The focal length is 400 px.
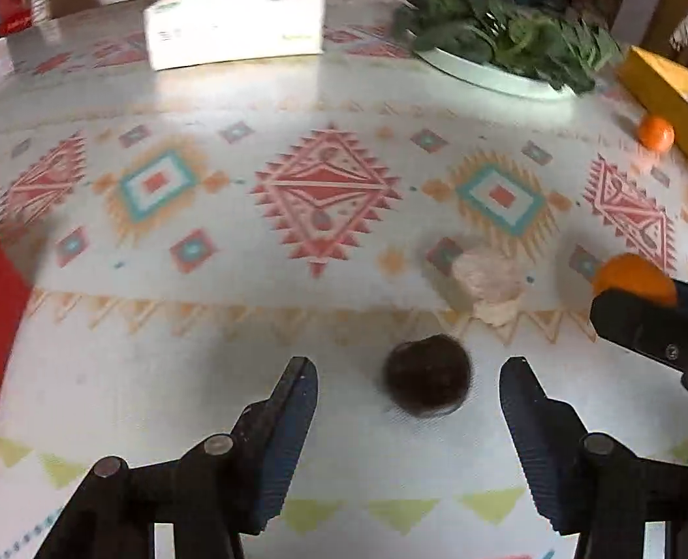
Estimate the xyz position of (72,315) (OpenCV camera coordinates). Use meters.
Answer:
(-0.121, 0.017, 0.147)

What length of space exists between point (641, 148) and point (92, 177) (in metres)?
0.392

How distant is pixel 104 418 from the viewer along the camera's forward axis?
0.123 meters

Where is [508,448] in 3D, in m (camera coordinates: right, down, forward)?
(0.055, 0.060, 0.122)

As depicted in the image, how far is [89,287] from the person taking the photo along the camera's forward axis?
15.5 cm

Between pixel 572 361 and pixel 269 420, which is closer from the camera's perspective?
pixel 269 420

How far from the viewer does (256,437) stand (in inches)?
3.02

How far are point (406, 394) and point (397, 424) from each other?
1.9 cm

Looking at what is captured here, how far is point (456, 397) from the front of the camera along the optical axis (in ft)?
0.383

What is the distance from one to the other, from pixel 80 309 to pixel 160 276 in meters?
0.042

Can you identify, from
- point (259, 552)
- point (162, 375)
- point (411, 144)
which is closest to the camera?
point (259, 552)

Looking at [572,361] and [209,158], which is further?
[209,158]

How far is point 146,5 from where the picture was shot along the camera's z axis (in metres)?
0.410

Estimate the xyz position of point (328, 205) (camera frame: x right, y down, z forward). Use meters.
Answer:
(-0.008, -0.035, 0.187)

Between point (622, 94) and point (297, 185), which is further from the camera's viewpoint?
point (622, 94)

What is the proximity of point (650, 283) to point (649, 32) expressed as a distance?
2882 mm

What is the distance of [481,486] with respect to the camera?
11.5cm

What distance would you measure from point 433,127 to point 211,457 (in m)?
0.221

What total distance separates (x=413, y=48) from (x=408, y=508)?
1.001ft

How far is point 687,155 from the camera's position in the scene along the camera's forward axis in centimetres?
24.6

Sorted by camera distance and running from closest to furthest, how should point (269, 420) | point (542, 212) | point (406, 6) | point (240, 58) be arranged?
point (269, 420), point (542, 212), point (240, 58), point (406, 6)

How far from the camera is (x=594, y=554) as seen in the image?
0.138ft

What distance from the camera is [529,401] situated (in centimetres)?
8.7
